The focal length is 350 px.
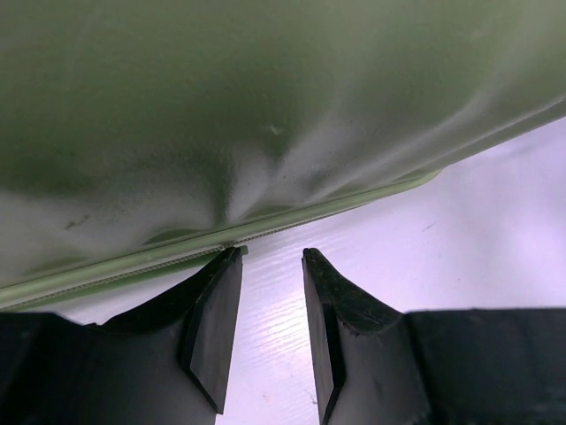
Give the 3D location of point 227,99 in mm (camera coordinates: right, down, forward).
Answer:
(-13, -25, 76)

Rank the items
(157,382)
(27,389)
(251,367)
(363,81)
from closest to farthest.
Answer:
(27,389)
(157,382)
(363,81)
(251,367)

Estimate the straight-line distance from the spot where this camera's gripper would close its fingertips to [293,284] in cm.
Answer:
13.7

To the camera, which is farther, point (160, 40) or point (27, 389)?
point (160, 40)

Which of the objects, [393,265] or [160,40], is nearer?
[160,40]

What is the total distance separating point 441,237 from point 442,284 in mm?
45

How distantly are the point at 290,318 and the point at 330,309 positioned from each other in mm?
201

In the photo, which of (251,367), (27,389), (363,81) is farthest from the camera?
(251,367)

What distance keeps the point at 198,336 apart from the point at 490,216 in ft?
1.199

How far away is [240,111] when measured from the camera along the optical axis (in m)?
0.080

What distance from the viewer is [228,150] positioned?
92 millimetres

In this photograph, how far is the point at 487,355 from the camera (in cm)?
3.1

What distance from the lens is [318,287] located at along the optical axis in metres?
0.100

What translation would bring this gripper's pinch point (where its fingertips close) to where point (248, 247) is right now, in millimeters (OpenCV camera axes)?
(-24, 9, 125)

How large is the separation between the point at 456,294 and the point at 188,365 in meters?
0.318

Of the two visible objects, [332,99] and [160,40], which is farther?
[332,99]

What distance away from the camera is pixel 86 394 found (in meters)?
0.043

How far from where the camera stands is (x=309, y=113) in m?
0.088

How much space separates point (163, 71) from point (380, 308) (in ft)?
0.231

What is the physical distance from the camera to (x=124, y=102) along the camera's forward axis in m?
0.068

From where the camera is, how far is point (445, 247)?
0.334 meters

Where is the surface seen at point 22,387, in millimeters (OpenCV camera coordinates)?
(-25, 17, 33)

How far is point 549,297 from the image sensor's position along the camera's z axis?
36.6 centimetres

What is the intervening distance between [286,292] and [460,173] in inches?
8.76

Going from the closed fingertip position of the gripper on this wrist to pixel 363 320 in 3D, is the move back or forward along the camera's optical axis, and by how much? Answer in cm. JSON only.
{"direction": "back", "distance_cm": 7.6}

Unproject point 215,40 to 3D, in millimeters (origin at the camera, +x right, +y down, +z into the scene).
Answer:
(-13, -32, 64)

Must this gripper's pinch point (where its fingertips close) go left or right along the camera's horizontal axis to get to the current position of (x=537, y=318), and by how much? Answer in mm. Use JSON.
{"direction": "right", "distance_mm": 30}
